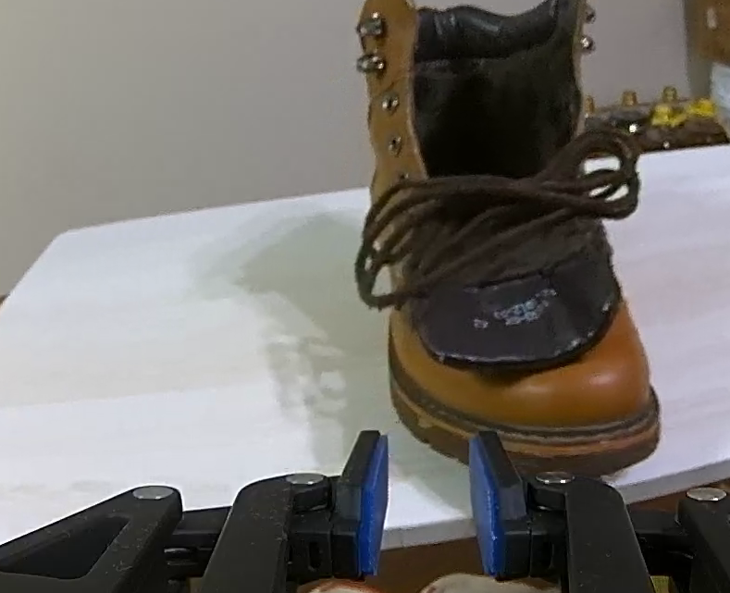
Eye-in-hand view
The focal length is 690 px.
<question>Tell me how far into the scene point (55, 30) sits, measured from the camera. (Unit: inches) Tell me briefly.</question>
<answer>The camera sees point (55, 30) at a depth of 65.0 inches.</answer>
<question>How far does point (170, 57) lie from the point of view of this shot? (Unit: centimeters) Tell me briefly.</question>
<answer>The distance from the camera to point (170, 57) is 178.1 centimeters.</answer>
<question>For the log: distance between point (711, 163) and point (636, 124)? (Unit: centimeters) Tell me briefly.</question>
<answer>Taking depth into account, point (711, 163) and point (636, 124) are 163.5 centimeters apart.</answer>
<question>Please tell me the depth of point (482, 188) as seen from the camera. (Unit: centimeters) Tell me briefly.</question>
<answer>Point (482, 188) is at a depth of 28.3 centimeters.</answer>
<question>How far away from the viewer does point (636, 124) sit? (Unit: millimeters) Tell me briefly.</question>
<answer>Point (636, 124) lies at roughly 2076 millimeters from the camera.</answer>
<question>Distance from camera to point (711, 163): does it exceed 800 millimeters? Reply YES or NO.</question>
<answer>NO.</answer>
